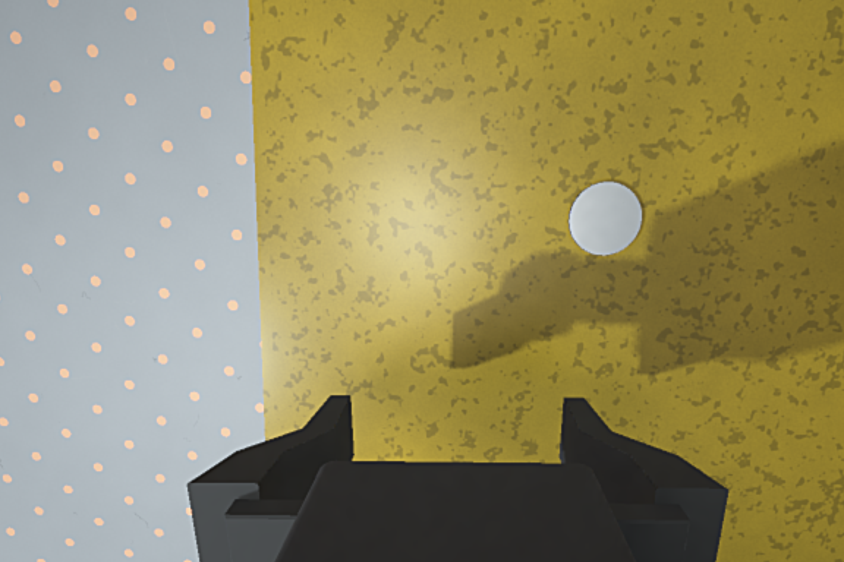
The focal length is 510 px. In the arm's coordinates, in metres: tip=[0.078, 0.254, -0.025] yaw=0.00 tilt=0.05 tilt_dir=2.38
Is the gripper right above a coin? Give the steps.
Coin: pixel (605, 218)
Going straight down, the gripper lands at: (461, 380)
Gap right in the picture: about 0.048 m
Gap up in the picture: about 0.060 m
Picture right, in the arm's axes = (cos(yaw), sin(yaw)) = (cos(0.00), sin(0.00)) = (1.000, 0.000)
Picture up, in the arm's axes = (-sin(yaw), cos(yaw)) = (0.000, 1.000)
Move = gap right * picture right + gap up * picture up = 0.048 * (1.000, 0.000) + 0.060 * (0.000, 1.000) = (0.048, 0.060) m
New position = tip + move = (0.078, 0.254) + (0.048, 0.060) = (0.126, 0.314) m
Distance to move = sqrt(0.048^2 + 0.060^2) = 0.077 m
Lined up (within 0.02 m)? 0.077 >= 0.02, so no
